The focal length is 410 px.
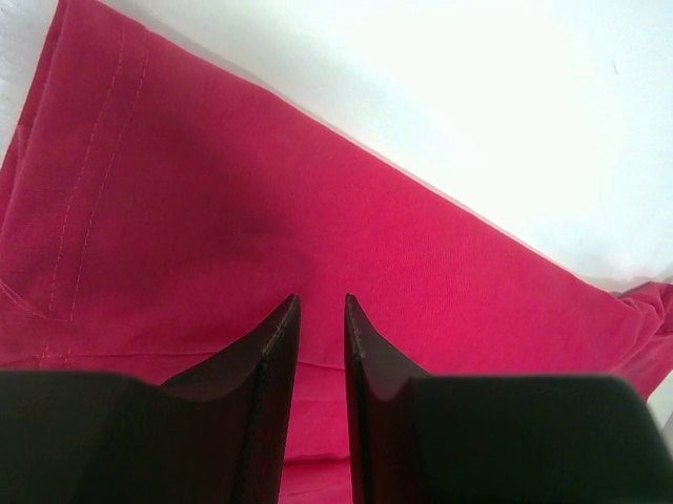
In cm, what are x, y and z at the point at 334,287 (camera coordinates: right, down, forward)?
(-0.1, 1.4, 18.4)

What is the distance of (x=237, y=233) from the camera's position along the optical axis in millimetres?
151

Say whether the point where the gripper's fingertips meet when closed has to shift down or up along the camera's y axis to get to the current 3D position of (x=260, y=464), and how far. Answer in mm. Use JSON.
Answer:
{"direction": "down", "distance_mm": 24}

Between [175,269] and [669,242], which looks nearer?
[175,269]

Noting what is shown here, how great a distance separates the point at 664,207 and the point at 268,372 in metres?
0.413

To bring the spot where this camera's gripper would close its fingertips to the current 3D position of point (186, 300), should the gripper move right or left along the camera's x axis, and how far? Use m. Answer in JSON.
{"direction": "left", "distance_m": 0.047}

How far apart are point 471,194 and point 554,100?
7.5 cm

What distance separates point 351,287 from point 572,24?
7.17 inches

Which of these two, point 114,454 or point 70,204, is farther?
point 70,204

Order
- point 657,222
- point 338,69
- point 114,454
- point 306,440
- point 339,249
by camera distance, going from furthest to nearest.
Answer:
point 657,222
point 306,440
point 339,249
point 338,69
point 114,454

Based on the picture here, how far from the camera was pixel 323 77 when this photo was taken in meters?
0.154

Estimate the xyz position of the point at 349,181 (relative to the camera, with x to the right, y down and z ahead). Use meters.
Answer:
(0.005, -0.031, 0.170)

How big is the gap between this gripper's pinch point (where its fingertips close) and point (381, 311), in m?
0.063

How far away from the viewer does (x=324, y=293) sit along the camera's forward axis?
0.598 feet

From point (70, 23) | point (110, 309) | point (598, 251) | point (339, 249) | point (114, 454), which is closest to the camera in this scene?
point (114, 454)

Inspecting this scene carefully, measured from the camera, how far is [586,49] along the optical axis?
9.03 inches

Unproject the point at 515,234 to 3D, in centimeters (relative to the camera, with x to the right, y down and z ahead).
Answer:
(11.2, -1.3, 25.7)

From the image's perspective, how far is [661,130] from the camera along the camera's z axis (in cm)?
30.9

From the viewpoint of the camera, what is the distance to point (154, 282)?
13.9 cm

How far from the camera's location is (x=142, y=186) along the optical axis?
126 millimetres

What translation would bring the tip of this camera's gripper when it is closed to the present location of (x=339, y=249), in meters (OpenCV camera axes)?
(0.007, -0.019, 0.029)

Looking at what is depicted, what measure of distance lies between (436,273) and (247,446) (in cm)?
16.6

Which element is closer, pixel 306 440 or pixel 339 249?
pixel 339 249

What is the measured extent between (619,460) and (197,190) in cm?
13.1

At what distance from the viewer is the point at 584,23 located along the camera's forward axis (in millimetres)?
220

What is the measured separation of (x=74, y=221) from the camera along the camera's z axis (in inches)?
4.66
